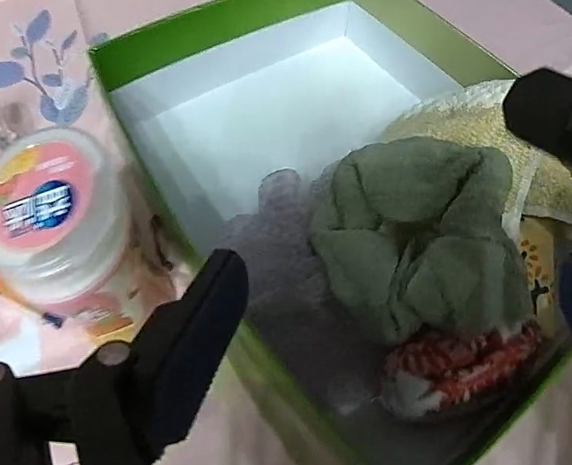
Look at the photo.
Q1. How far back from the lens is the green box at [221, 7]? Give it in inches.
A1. 10.8 in

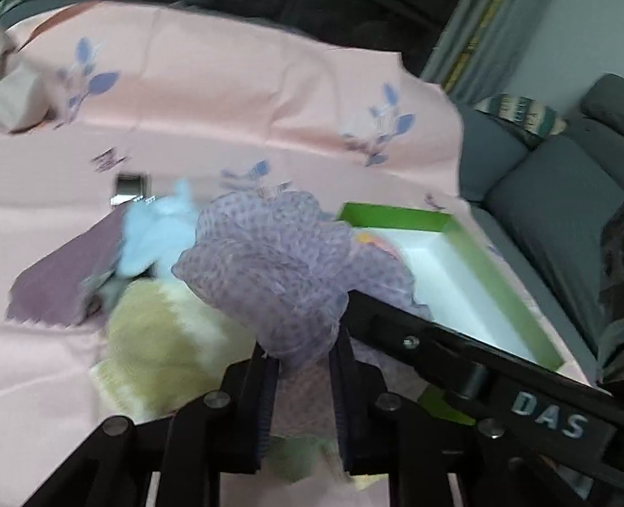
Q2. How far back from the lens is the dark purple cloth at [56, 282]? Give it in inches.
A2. 8.9 in

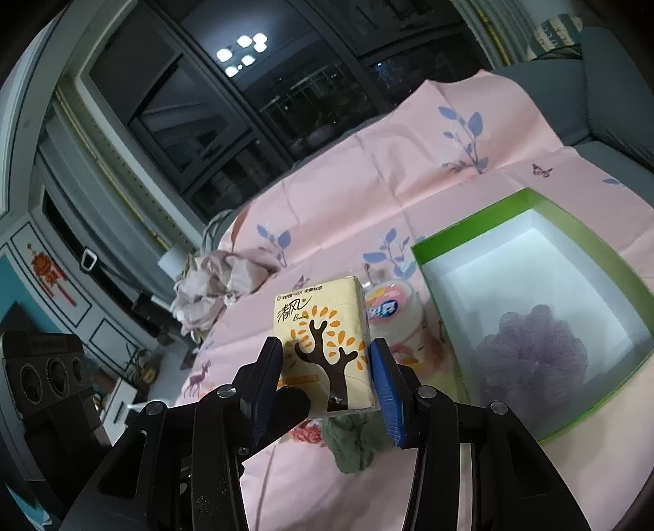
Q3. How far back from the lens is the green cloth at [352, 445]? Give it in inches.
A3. 8.3 in

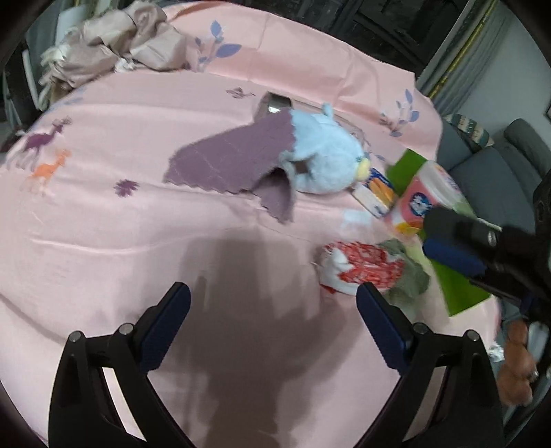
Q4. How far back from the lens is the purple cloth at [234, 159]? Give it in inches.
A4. 7.9 in

